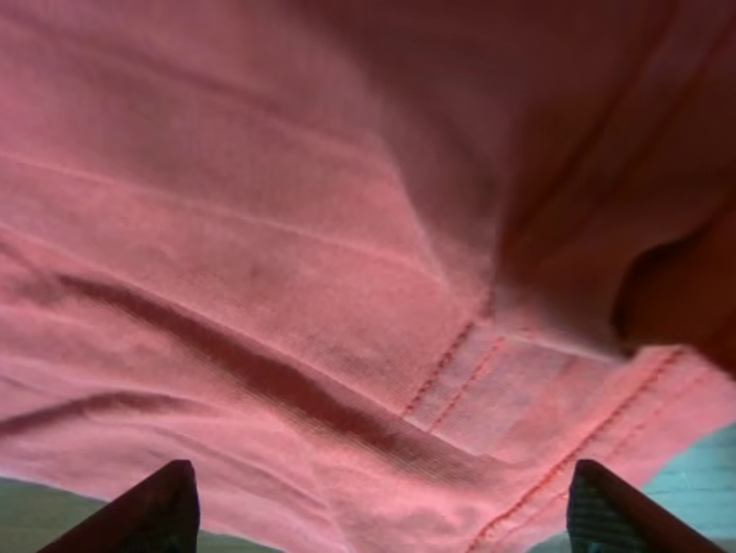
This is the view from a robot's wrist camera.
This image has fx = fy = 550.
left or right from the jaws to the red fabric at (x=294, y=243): Left
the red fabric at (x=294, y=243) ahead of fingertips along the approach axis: 3.0cm
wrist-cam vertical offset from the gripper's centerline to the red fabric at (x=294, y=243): 3.7cm up
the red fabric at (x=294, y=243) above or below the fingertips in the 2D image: Above
